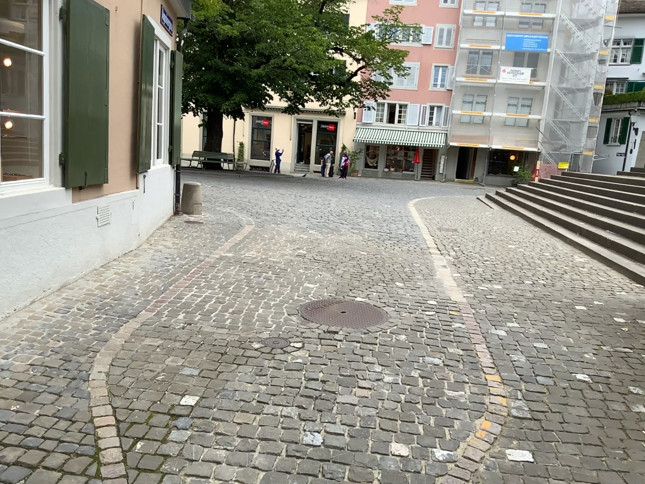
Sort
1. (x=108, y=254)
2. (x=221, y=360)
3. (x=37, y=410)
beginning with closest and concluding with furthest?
1. (x=37, y=410)
2. (x=221, y=360)
3. (x=108, y=254)

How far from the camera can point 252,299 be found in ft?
14.6

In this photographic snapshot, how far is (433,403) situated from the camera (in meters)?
2.92

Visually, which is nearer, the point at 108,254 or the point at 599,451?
the point at 599,451

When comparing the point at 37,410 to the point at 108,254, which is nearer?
the point at 37,410

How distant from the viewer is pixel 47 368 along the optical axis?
9.63ft

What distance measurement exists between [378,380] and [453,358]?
2.30 feet

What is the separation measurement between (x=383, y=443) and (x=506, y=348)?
1.73 metres

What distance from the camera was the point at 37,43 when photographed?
153 inches

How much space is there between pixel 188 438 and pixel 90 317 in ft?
5.38

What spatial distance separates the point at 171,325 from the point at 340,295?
1615 millimetres

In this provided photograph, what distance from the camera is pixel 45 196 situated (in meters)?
3.84

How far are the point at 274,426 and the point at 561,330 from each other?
2.77 meters

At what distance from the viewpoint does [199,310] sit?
410cm

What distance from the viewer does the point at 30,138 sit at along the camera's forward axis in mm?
3928

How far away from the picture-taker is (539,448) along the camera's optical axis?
2553mm

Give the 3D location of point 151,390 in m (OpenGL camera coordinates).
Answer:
(-0.87, -0.78, -2.81)

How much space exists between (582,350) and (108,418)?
320cm

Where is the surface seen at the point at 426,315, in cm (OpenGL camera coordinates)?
(90, -60, -443)

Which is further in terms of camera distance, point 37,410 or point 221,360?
point 221,360

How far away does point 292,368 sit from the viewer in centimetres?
322

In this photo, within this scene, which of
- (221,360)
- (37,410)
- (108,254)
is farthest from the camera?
(108,254)

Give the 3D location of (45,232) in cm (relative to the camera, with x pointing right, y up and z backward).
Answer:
(-196, 7, -386)
